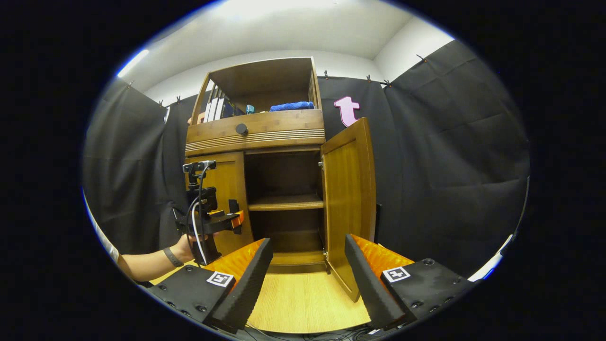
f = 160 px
[INFO] camera-to-spot at pixel (434, 164) distance (millimeters): 828
[INFO] range to the shoe cabinet at (265, 142) (millimeters): 538
[INFO] the shelf at (286, 203) camera distance (millimeters): 619
[INFO] depth of the spot at pixel (338, 110) (millimeters): 1142
[INFO] measured depth of the spot at pixel (220, 117) (millimeters): 650
[INFO] the spot at pixel (280, 259) camera distance (millimeters): 695
[INFO] the spot at pixel (267, 171) camera range (millimeters): 974
